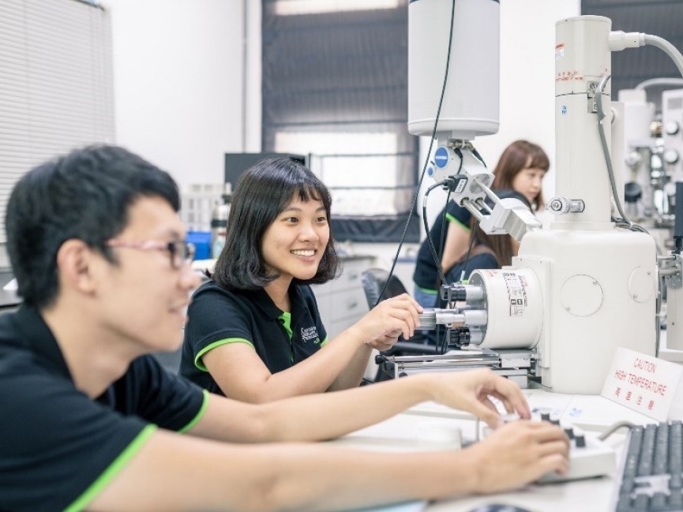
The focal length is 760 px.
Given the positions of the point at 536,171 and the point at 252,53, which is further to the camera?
the point at 252,53

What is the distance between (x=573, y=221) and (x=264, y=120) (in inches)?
136

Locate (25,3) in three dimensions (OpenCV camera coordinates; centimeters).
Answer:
(-127, -102, 317)

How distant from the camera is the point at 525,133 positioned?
13.7 feet

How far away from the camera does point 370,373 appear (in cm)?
320

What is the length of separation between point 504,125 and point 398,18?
898mm

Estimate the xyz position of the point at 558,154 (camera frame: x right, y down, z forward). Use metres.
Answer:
(0.46, -0.22, 1.58)

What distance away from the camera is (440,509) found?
83 centimetres

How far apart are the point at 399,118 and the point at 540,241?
9.81ft

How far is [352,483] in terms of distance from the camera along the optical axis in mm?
797

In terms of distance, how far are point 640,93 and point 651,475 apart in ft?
8.85

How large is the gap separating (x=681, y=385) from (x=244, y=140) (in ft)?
12.1

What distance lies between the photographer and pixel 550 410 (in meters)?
1.23

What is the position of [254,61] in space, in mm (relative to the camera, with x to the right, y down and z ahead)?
(-539, -1211, 4807)

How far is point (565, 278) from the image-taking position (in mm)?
1458

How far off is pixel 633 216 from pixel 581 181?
1.39 meters

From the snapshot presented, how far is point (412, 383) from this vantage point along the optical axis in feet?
3.64

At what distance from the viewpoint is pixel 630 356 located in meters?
1.37

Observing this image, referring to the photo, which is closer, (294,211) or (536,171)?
(294,211)

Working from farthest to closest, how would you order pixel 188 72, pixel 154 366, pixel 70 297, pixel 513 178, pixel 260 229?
pixel 188 72 > pixel 513 178 > pixel 260 229 > pixel 154 366 > pixel 70 297

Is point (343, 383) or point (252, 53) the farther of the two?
point (252, 53)

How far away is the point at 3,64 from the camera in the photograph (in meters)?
3.09

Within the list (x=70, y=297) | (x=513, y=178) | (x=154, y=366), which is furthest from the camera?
(x=513, y=178)
